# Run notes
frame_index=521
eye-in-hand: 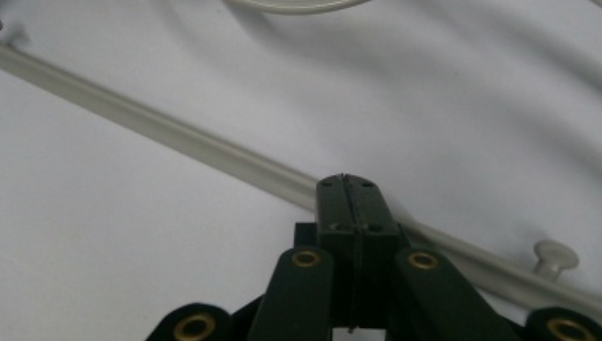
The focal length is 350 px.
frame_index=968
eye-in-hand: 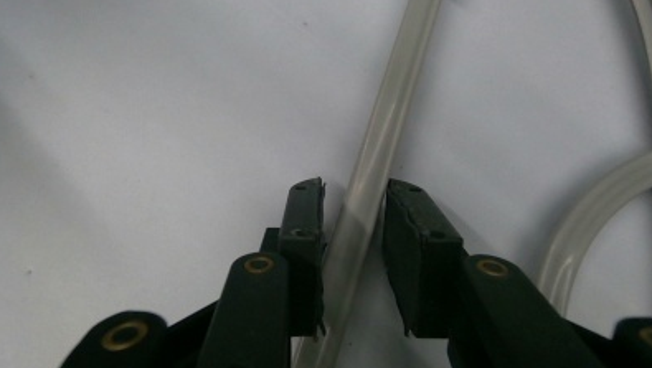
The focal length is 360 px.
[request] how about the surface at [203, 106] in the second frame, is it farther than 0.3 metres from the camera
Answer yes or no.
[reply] no
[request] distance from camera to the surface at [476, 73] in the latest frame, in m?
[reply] 0.130 metres
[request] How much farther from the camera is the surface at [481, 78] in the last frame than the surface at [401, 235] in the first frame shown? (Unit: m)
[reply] 0.051 metres
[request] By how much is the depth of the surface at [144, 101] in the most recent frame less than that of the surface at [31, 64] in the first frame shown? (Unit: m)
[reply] 0.026 metres
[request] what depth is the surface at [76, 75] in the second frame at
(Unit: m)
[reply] 0.134 metres
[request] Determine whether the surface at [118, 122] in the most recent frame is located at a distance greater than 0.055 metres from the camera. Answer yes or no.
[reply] yes
